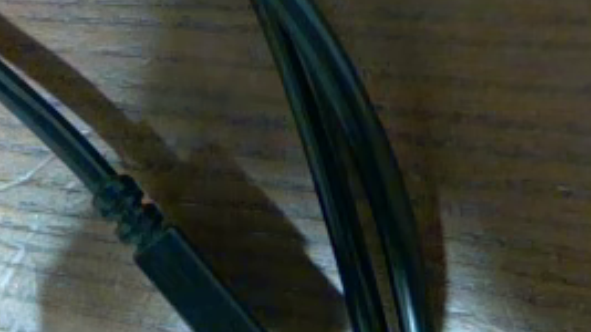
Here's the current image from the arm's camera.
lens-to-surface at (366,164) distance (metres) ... 0.091
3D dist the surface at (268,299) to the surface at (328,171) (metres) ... 0.021
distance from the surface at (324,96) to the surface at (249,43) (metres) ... 0.012
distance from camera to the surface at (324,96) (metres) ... 0.091
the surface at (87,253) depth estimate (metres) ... 0.104
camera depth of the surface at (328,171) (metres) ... 0.093
